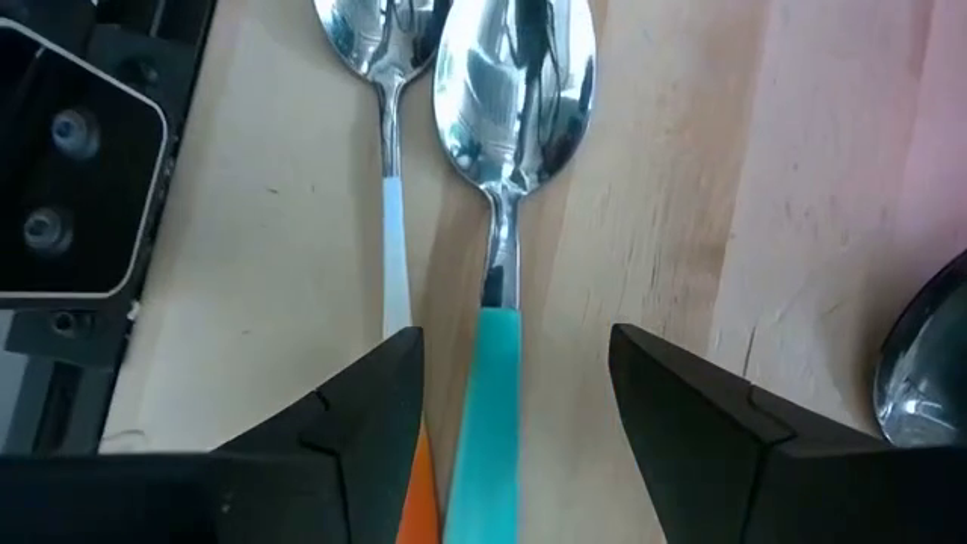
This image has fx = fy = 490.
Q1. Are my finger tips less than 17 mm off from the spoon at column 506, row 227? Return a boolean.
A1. False

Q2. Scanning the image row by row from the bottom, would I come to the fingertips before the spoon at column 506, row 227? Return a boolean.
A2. True

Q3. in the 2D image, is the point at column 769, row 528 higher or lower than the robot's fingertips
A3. Lower

